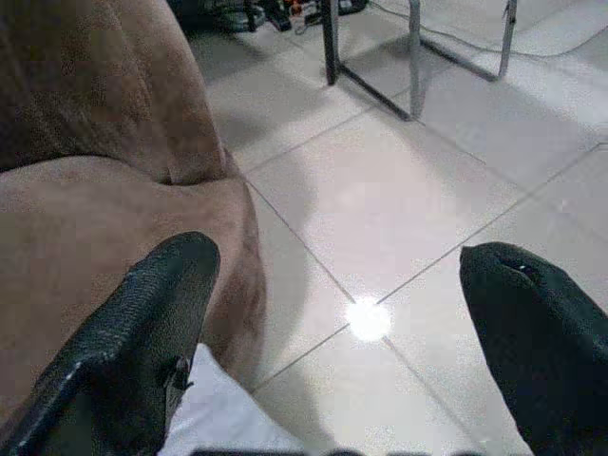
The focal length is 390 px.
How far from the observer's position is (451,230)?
3.118 feet

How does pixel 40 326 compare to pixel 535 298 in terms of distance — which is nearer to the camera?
pixel 535 298

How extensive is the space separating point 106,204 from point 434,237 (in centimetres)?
71.1

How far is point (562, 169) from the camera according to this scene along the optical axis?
1028 mm

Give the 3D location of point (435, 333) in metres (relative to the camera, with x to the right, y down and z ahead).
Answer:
(0.266, 0.221, 0.805)

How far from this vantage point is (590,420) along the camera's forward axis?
65 millimetres

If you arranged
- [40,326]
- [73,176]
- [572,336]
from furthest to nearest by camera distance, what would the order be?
1. [73,176]
2. [40,326]
3. [572,336]

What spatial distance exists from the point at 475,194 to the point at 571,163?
28.4 cm

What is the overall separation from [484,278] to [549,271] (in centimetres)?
1.6

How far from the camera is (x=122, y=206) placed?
591 millimetres

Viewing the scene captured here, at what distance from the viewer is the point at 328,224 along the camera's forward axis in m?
1.009

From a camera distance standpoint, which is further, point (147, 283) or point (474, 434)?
point (474, 434)

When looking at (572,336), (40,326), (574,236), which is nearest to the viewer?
(572,336)

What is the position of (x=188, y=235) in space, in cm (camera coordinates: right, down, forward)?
(-3.0, 0.2, 9.9)

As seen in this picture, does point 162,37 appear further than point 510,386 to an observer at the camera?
Yes

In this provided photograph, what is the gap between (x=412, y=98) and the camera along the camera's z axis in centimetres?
117.0

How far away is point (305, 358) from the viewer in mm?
800

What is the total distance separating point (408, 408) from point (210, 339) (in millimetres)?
417

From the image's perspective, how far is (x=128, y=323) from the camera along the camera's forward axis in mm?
61

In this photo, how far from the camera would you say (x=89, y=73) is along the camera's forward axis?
1.764 feet

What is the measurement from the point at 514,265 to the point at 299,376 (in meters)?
0.760

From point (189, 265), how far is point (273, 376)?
766mm

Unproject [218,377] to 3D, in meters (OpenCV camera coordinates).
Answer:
(-0.111, 0.188, 0.486)
